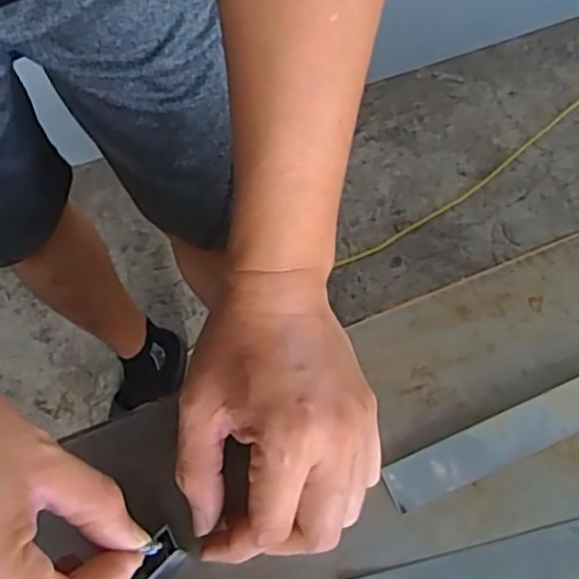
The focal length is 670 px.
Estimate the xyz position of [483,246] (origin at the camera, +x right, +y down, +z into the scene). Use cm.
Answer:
(36.6, -8.1, 124.7)

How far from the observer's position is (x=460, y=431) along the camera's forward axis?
1.130 feet

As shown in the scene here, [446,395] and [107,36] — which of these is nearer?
[446,395]

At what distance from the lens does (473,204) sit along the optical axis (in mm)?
1282

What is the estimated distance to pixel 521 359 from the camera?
363mm

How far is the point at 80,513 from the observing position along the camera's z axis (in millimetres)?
264

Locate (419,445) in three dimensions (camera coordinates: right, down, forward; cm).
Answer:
(6.9, 8.3, 34.7)

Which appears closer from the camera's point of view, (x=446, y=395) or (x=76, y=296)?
(x=446, y=395)

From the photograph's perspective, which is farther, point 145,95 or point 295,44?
point 145,95

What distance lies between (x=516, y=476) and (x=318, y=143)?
195 millimetres

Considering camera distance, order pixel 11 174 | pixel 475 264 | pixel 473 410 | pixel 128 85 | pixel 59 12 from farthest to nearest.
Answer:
pixel 475 264 → pixel 11 174 → pixel 128 85 → pixel 59 12 → pixel 473 410

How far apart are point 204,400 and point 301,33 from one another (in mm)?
169

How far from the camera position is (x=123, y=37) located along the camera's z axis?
1.752ft

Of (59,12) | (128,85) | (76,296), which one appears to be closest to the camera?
(59,12)

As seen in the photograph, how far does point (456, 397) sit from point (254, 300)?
0.415 feet

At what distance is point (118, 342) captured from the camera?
1.014 metres

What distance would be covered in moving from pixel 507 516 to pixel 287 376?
0.137m

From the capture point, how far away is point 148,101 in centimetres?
57.4

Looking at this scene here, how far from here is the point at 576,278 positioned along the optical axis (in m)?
0.385

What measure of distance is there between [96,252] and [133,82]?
350mm

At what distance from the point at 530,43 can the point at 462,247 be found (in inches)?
20.63

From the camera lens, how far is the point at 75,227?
84.2 centimetres

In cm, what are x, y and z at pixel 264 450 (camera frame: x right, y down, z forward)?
(-1.1, 7.0, 28.6)
